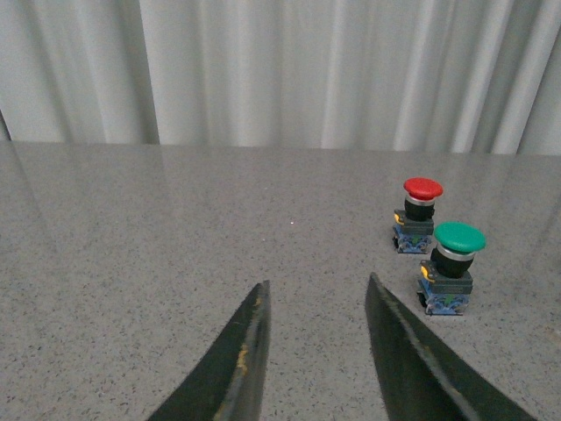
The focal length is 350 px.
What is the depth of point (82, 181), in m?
0.54
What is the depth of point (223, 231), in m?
0.41
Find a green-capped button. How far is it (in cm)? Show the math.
Location: (458, 237)
Opposite edges: (435, 237), (485, 237)
Apparent size = 485 - 435 = 50 px
Physical size ~ 3.7 cm
Distance = focal length * physical size / apparent size = 350 * 3.7 / 50 = 25.9 cm
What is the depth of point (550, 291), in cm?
32.7
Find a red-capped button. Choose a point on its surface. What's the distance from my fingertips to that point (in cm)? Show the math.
Where the fingertips would meet: pixel (315, 279), depth ~ 10.2 cm
Red-capped button: pixel (423, 189), depth ~ 34.9 cm
Forward = object depth - fingertip depth = 34.9 - 10.2 = 24.7 cm
Right of the fingertips ~ 13.4 cm
Down from the fingertips ~ -4.5 cm
Total distance = sqrt(forward**2 + right**2 + down**2) = sqrt(24.7**2 + 13.4**2 + (-4.5)**2) = 28.5 cm
